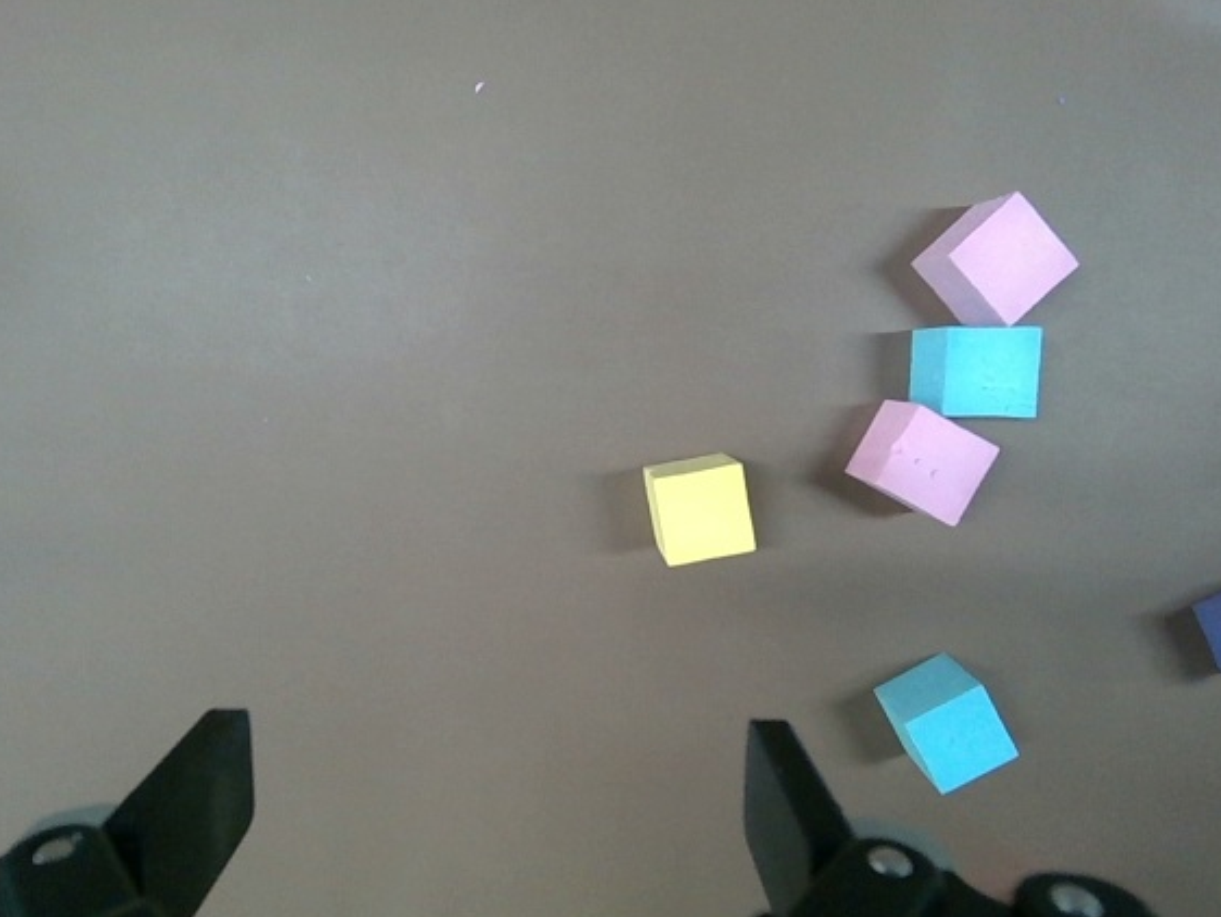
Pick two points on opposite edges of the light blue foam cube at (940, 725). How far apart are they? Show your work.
Actual size ~ 6.4 cm
Edges: (905, 745), (989, 699)
Apparent size = sqrt((989 - 905)**2 + (745 - 699)**2) = 96 px
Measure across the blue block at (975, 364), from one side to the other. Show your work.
Actual size ~ 5.7 cm
Edges: (974, 417), (976, 330)
Apparent size = sqrt((976 - 974)**2 + (417 - 330)**2) = 87 px
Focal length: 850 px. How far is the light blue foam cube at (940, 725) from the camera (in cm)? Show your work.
Distance = focal length * actual size / apparent size = 850 * 6.4 / 96 = 56.7 cm
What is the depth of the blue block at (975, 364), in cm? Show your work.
Distance = focal length * actual size / apparent size = 850 * 5.7 / 87 = 55.7 cm
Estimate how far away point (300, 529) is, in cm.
62.1
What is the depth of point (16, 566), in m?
0.627
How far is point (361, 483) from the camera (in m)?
0.617
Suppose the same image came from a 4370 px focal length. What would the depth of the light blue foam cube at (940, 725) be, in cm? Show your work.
Distance = focal length * actual size / apparent size = 4370 * 6.4 / 96 = 291.3 cm
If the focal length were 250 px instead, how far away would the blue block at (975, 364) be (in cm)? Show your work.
Distance = focal length * actual size / apparent size = 250 * 5.7 / 87 = 16.4 cm
